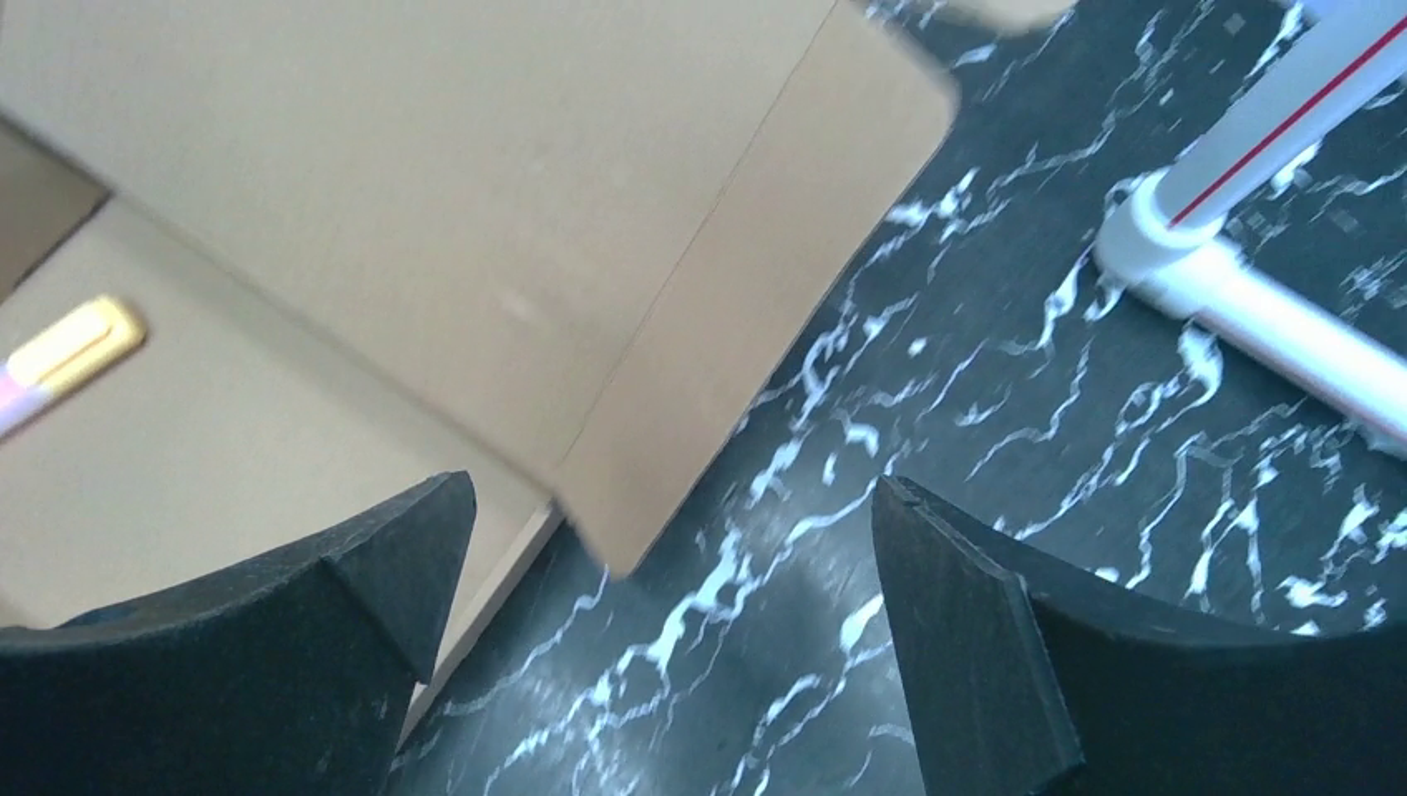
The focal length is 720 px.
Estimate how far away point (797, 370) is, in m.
0.323
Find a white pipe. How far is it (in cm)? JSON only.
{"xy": [1346, 58], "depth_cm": 18.7}
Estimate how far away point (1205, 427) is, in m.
0.304
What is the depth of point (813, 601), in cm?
29.9
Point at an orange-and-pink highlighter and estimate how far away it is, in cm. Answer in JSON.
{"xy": [95, 335], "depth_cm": 32.8}
